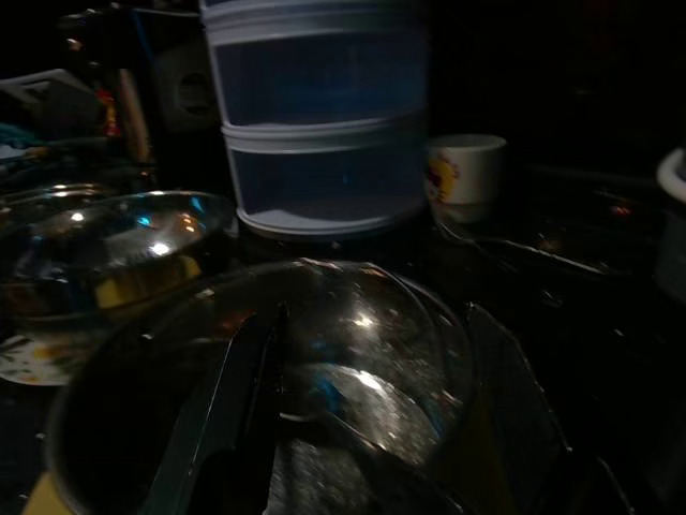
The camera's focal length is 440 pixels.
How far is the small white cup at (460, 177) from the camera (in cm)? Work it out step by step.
True span ≈ 7.6 cm
Edges: (425, 174), (499, 181)
Span in the image = √((499 - 425)² + (181 - 174)²) = 74 px
Distance = focal length × true span / span in the image = 440 × 7.6 / 74 = 45.2 cm
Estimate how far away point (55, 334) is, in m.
0.270
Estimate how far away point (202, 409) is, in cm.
7.2
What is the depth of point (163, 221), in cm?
36.1
